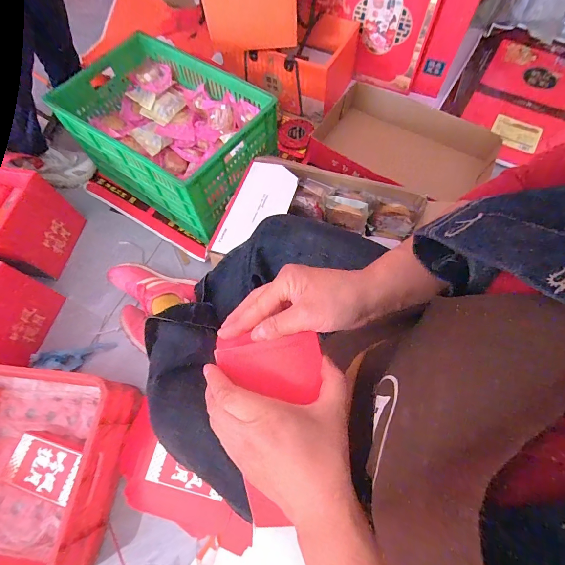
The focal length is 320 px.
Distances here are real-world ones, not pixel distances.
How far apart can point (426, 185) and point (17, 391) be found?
1.370 m

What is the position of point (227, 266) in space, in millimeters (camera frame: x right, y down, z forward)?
(-108, -32, 634)

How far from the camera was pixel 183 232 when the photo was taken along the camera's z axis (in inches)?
36.15

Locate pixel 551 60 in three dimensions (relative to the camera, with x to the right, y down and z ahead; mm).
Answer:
(978, -807, 1171)

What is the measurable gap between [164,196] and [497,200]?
74.2 cm

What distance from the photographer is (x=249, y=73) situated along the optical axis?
1052 mm

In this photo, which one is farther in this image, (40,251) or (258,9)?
(258,9)

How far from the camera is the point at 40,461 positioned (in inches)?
24.88

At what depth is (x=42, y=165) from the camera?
92.1 cm

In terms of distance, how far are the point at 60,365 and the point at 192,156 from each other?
64.7 centimetres

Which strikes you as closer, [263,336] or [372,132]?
[263,336]

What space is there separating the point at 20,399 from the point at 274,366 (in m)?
0.770

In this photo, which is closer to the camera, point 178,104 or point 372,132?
point 178,104

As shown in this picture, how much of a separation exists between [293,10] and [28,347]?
3.710ft

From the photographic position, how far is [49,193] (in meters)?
0.849

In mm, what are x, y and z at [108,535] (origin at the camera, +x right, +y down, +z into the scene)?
(-341, 497, 633)

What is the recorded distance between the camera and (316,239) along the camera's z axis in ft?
1.543

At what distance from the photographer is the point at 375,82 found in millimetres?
1138

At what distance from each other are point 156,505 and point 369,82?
1368 millimetres

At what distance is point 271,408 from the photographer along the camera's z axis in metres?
0.238

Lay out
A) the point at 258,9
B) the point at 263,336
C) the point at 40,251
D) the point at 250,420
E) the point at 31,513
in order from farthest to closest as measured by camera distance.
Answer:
the point at 258,9
the point at 40,251
the point at 31,513
the point at 263,336
the point at 250,420

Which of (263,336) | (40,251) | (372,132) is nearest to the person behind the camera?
(263,336)

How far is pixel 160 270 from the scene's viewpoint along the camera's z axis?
90.1 centimetres
